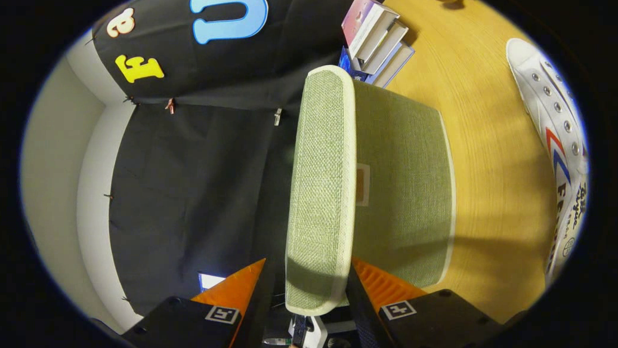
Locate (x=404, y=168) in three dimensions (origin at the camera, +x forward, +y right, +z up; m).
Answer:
(0.197, 0.104, 0.008)

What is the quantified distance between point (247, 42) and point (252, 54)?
0.082 metres

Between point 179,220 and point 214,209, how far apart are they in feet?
0.724

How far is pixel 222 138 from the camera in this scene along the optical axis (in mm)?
948

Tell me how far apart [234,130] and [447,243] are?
1.038 m

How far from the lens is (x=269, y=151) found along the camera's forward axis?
986mm

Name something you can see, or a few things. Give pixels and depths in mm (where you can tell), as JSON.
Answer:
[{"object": "wooden table", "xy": [487, 137]}, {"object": "green fabric storage box", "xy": [405, 197], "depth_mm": 190}, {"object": "white lace-up shoe", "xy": [558, 137]}]

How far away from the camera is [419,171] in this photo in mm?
203

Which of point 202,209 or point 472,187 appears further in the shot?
point 202,209

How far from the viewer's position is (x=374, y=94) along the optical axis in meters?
0.206

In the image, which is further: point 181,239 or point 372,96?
point 181,239

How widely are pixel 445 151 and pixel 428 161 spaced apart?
0.165 feet

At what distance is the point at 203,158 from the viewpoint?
0.909 meters

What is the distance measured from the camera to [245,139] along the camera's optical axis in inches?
38.31

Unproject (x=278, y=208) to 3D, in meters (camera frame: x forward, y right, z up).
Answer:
(0.937, -0.148, -0.194)

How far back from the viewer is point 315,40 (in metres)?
0.599

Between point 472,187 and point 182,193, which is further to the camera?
point 182,193

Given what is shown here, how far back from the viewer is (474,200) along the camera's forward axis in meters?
0.187
